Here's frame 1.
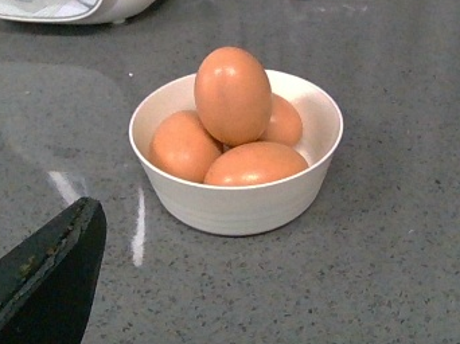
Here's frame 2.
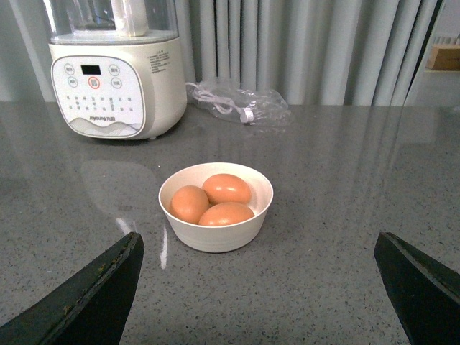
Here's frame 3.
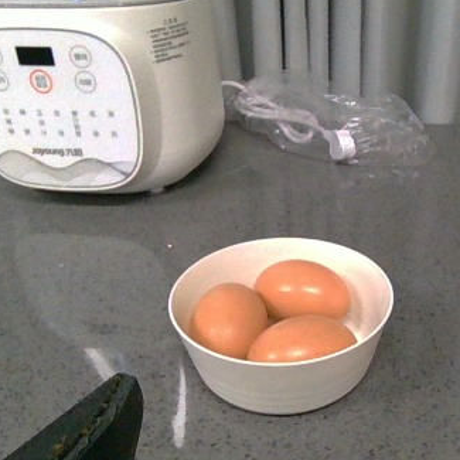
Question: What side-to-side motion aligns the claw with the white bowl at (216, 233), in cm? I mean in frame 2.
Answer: left: 2.1 centimetres

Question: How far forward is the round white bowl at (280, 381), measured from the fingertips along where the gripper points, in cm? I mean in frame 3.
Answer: approx. 12.6 centimetres

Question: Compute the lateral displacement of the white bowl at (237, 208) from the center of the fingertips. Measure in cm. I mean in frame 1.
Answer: left: 2.4 centimetres

